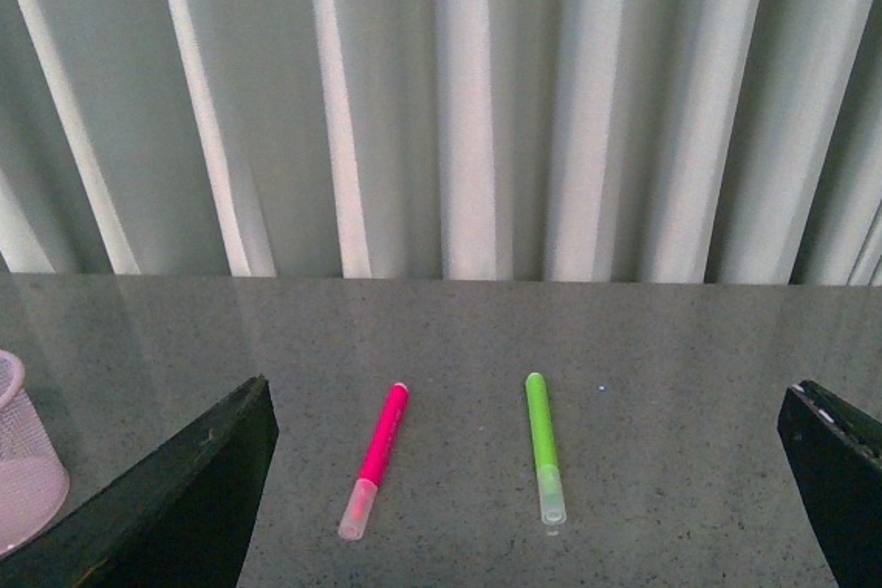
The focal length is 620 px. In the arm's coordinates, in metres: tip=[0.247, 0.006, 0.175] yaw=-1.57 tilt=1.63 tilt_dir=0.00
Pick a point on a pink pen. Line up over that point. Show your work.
Pink pen: pixel (379, 446)
Spot straight below the gripper: below the picture
Offset right in the picture ~ -0.077 m
Offset up in the picture ~ 0.252 m
Picture right, in the arm's axes = (cos(yaw), sin(yaw)) = (cos(-1.57), sin(-1.57)) = (0.001, -1.000)
Picture up, in the arm's axes = (-sin(yaw), cos(yaw)) = (1.000, 0.001)
Move = offset right * picture right + offset up * picture up = -0.077 * (0.001, -1.000) + 0.252 * (1.000, 0.001) = (0.252, 0.077) m
Target = tip + move = (0.247, 0.006) + (0.252, 0.077) = (0.499, 0.083) m
Length of the move = sqrt(0.252**2 + 0.077**2) = 0.264 m
Lined up to begin with (within 0.02 m)? 0.264 >= 0.02, so no
